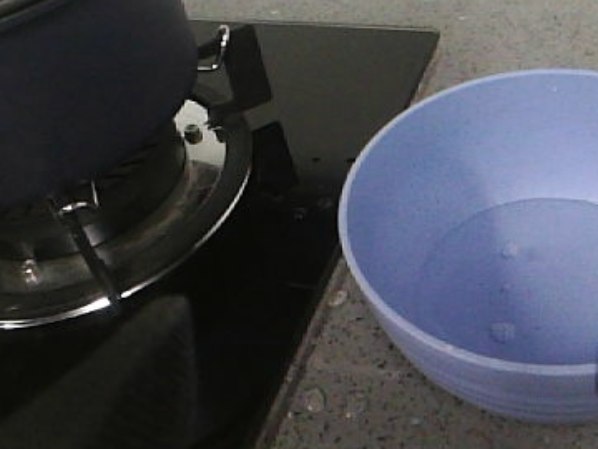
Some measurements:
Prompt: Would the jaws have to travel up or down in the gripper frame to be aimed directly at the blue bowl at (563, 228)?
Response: Down

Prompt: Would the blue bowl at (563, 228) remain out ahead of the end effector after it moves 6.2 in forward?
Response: Yes

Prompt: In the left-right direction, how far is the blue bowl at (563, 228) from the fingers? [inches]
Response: Right 2.8 in

